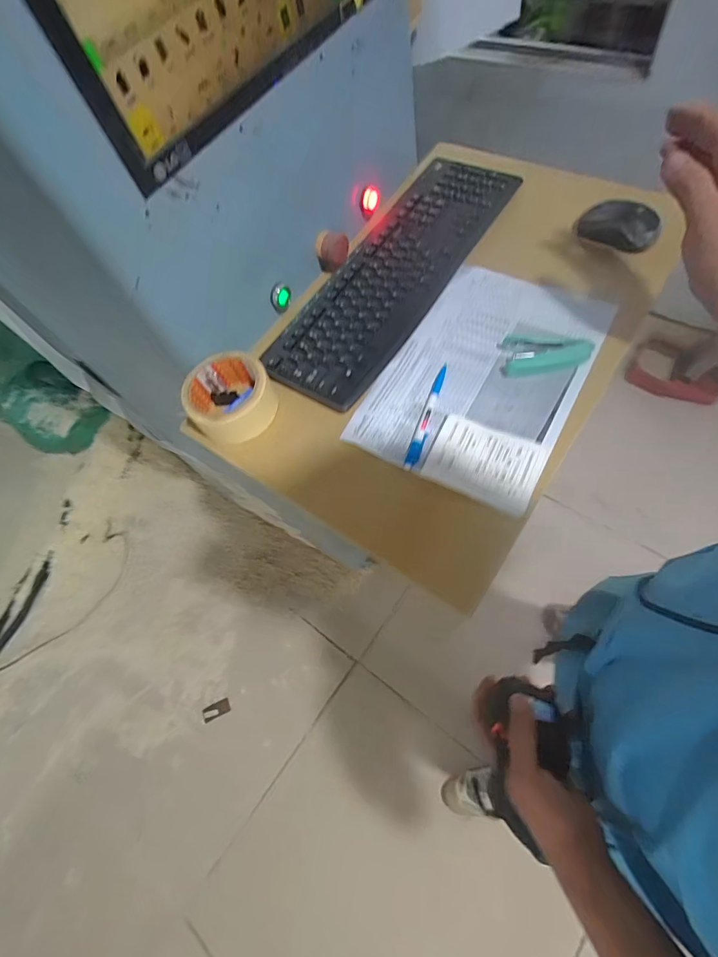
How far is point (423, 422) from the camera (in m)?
0.488
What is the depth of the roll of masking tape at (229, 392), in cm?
51.8
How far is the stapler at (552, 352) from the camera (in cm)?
50.2
